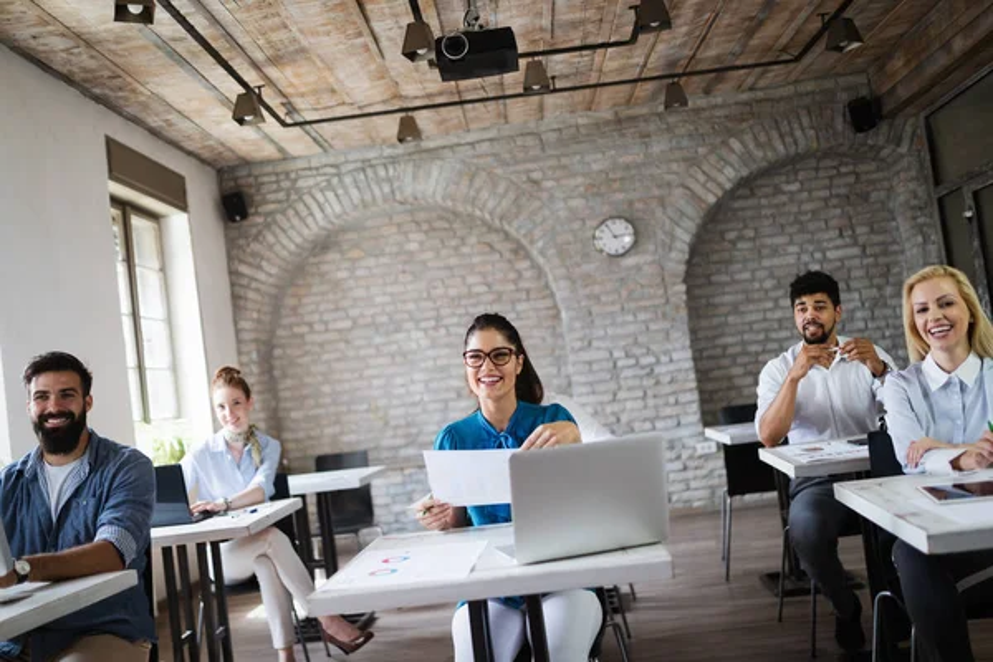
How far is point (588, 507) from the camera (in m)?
1.93
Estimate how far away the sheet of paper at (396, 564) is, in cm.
215.6
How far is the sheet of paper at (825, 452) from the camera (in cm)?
342.8
